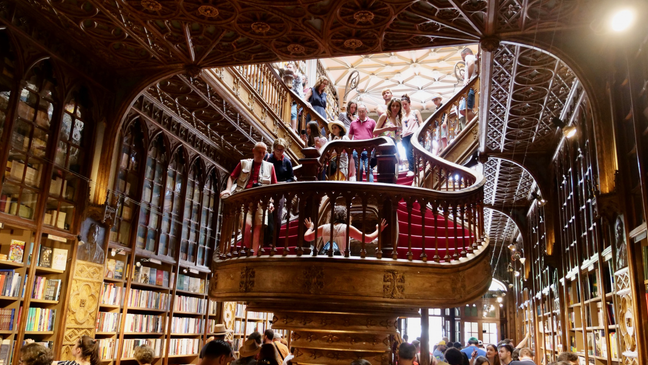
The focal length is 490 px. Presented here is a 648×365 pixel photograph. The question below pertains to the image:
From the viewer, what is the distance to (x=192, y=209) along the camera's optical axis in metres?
8.06

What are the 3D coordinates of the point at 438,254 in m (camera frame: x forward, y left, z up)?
(4.27, -1.00, -0.63)

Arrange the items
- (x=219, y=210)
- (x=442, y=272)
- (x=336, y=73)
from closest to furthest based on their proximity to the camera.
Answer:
(x=442, y=272) < (x=219, y=210) < (x=336, y=73)

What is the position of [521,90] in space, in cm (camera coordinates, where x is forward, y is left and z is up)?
(612, -246, 115)

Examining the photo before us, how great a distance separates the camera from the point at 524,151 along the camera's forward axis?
8.19 m

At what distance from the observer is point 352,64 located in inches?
658

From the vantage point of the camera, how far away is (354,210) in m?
6.08

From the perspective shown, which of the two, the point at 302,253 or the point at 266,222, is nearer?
the point at 302,253

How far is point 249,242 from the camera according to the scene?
4.64m

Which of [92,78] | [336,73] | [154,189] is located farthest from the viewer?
[336,73]

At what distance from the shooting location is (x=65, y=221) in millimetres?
5501

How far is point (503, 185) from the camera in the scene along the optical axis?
32.9ft

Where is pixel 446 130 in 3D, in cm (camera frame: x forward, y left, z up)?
(897, -223, 96)

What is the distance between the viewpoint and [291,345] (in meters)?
4.79

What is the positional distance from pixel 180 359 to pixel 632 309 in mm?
6250

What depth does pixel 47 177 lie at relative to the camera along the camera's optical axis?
5175 mm

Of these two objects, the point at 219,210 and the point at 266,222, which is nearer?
the point at 266,222

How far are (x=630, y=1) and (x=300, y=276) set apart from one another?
3392mm

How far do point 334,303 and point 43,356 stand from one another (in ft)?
6.73

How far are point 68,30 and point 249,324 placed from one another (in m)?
6.18

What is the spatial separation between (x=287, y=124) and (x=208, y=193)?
6.53 feet

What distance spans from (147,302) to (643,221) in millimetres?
5992

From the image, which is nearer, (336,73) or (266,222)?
(266,222)
